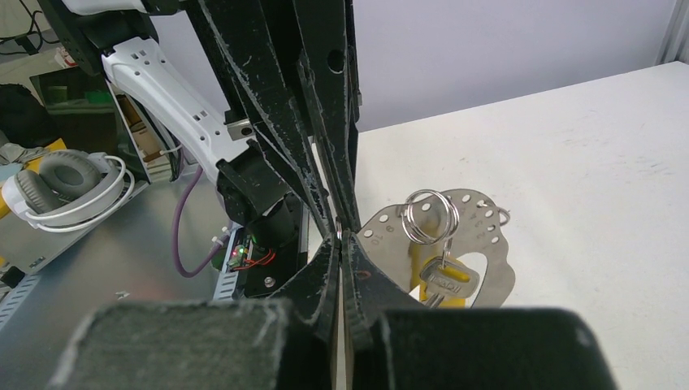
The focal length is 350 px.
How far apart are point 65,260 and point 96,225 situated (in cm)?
7.3

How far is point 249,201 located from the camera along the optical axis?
0.420 m

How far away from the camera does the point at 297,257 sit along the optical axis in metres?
0.473

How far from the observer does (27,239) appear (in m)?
0.621

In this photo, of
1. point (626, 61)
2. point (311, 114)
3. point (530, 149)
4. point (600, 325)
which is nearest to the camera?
point (311, 114)

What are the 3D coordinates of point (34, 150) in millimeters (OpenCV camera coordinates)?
(-1967, -299, 2197)

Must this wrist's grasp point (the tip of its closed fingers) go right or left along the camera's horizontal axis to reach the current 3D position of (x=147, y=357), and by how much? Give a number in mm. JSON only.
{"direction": "left", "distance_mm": 16}

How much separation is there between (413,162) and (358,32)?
26.0 cm

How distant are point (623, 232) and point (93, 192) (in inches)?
31.17

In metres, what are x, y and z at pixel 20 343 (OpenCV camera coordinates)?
(-0.441, 0.197, 0.473)

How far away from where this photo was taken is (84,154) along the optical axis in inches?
27.56

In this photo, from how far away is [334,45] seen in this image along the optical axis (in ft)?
0.470

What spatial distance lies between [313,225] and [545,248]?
0.301 metres

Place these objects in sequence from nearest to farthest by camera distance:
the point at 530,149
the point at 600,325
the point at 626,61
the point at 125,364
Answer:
the point at 125,364, the point at 600,325, the point at 530,149, the point at 626,61

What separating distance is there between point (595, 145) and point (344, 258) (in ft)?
1.809

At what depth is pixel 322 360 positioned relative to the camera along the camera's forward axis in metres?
0.052

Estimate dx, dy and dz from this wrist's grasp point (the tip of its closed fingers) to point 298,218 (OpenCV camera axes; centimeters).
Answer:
(-6.8, 1.3, 37.2)

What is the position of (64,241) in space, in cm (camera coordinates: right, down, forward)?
(-48.5, 7.6, 59.9)

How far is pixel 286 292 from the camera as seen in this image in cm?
8.4

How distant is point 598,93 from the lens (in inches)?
23.98

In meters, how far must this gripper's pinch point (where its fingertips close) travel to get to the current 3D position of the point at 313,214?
0.020

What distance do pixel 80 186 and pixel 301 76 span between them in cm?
75.9

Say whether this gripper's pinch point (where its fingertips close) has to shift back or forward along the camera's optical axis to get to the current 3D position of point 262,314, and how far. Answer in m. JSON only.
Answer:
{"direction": "back", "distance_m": 0.117}

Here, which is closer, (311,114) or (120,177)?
(311,114)

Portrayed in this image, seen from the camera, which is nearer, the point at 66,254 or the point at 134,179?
the point at 66,254

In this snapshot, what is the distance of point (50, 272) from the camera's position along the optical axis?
0.577 meters

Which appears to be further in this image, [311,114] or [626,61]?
[626,61]
